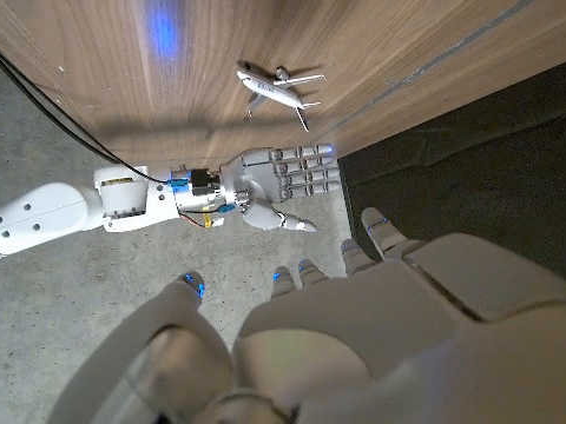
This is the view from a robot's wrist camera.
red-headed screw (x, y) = No red-headed screw in this image
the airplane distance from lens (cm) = 33.2
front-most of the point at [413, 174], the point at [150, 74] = point at [150, 74]
